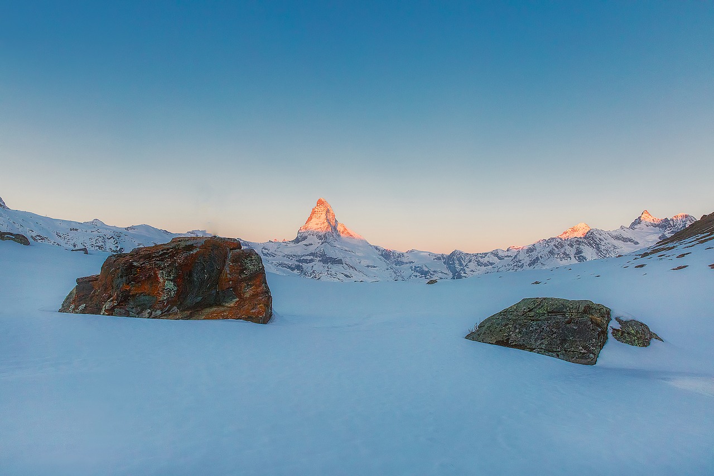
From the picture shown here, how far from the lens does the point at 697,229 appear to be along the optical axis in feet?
102

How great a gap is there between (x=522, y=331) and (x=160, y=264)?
16299 millimetres

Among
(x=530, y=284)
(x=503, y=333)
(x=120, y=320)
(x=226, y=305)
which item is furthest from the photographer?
(x=530, y=284)

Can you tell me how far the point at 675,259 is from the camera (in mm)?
18234

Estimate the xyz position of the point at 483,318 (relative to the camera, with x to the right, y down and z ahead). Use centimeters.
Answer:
(802, 507, 1780)

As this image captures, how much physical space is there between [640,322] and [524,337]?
15.2ft

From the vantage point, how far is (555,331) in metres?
10.9

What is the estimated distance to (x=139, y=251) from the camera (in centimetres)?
1377

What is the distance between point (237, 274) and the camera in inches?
603

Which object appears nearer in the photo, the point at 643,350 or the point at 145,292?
the point at 643,350

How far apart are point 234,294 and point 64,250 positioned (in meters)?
32.0

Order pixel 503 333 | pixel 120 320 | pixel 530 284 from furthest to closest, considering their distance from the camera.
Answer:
pixel 530 284 > pixel 503 333 > pixel 120 320

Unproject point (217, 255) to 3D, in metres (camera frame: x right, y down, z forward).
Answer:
(-7.50, 0.96, 15.12)

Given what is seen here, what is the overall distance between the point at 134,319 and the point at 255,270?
19.9 feet

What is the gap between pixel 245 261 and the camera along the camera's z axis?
15.7 m

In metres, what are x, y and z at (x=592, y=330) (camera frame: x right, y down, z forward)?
(8.78, 3.44, 10.52)

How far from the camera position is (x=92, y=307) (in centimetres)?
1255

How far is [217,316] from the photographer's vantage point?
1373 cm

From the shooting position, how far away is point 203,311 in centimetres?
1372

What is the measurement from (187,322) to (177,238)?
5784 mm

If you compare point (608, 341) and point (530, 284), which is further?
point (530, 284)

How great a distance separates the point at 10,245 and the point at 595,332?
150 ft

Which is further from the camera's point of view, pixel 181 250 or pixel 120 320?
pixel 181 250
